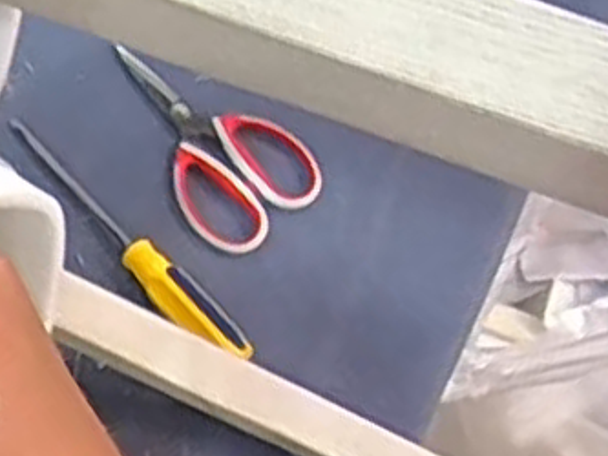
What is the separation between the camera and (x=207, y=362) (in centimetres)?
69.5

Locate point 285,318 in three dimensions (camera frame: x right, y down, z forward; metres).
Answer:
(-0.014, 0.061, 0.778)

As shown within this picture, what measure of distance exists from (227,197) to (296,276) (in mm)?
75

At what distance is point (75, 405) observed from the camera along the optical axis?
0.280 metres

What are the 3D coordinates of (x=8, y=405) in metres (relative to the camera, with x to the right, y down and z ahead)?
(-0.067, 0.041, 0.254)

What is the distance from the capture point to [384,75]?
0.876ft

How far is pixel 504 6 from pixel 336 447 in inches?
18.53

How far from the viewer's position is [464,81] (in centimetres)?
27.0

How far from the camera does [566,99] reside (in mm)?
269

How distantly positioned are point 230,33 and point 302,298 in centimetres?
52.1

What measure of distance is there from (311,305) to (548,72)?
0.526 metres

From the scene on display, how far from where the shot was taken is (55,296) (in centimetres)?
65.7

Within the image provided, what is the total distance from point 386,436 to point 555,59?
0.466m

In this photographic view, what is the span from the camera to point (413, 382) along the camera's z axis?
0.772 m

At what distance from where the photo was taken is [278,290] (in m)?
0.785

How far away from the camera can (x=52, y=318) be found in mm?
666

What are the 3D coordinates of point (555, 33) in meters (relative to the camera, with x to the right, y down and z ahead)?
(0.060, -0.047, 0.272)
